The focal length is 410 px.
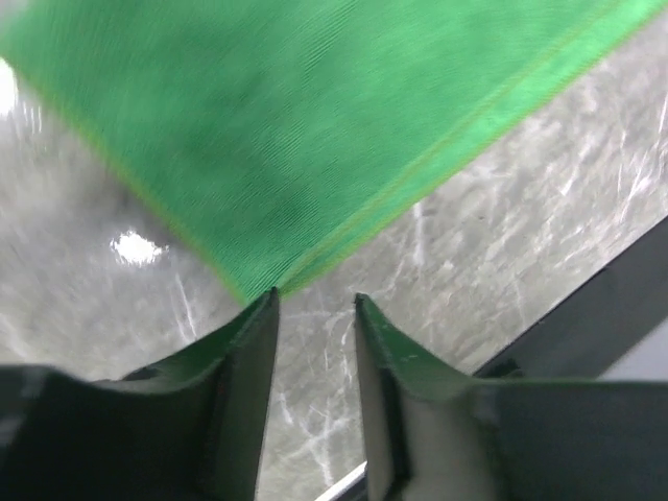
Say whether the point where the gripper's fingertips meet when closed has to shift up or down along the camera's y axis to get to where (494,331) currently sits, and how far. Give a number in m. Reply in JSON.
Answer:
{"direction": "down", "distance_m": 0.039}

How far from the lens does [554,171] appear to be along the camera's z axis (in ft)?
0.84

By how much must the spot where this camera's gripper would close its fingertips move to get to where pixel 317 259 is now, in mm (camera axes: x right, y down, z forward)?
(-2, -14, 62)

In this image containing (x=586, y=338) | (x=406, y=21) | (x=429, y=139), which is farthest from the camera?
(x=586, y=338)

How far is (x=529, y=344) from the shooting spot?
316 mm

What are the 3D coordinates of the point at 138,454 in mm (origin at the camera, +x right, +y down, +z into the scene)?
(-25, 26, 51)

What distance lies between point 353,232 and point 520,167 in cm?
11.3

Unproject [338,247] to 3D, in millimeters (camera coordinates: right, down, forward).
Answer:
(3, -3, 214)

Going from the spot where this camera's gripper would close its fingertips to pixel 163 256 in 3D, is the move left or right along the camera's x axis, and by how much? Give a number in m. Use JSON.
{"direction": "left", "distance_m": 0.069}

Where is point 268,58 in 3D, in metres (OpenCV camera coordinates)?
(-0.026, -0.078, 0.163)

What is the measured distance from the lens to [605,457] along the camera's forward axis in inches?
1.17

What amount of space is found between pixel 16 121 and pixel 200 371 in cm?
12.8

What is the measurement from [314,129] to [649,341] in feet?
1.31

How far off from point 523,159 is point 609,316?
0.630 feet

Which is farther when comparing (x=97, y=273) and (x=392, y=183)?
(x=392, y=183)

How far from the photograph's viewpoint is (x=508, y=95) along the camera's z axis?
216 mm

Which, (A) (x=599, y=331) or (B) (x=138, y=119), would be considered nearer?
(B) (x=138, y=119)

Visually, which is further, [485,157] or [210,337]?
[485,157]

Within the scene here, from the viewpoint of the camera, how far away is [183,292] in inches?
7.52

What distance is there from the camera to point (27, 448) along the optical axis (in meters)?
0.03

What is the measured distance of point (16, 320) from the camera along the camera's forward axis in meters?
0.17

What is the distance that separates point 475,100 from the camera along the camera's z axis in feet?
0.68

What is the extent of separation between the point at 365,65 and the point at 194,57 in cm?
7.2

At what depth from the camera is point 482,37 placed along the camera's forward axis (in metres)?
0.20

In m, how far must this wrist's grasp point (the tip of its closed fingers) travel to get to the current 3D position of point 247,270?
0.06

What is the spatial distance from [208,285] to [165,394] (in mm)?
145

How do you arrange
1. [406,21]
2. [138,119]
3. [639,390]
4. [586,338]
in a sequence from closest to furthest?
[639,390] → [138,119] → [406,21] → [586,338]
